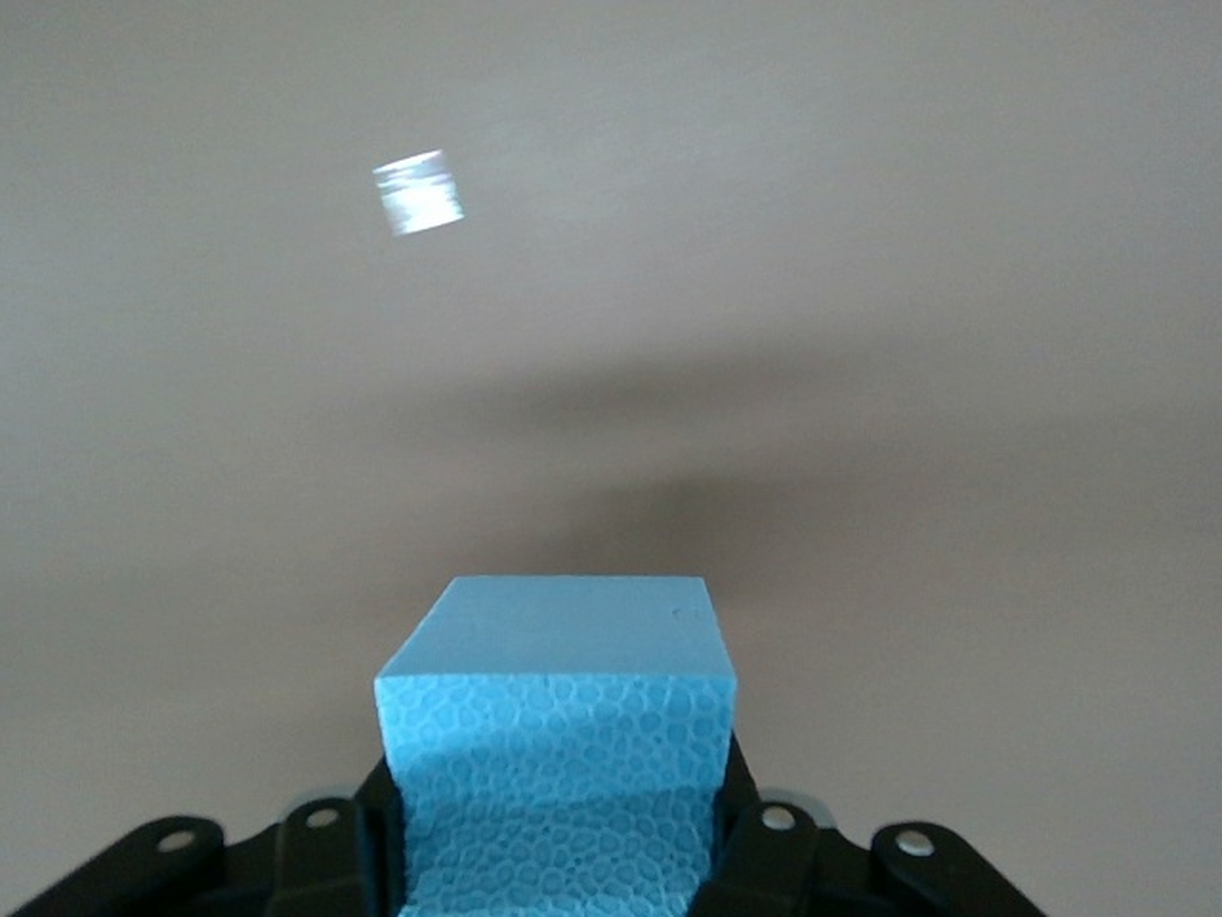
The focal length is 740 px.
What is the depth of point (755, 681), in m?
0.358
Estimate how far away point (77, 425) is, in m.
0.328
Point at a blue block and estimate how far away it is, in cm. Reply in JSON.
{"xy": [558, 707], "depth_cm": 12.4}
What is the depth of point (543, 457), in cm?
32.9
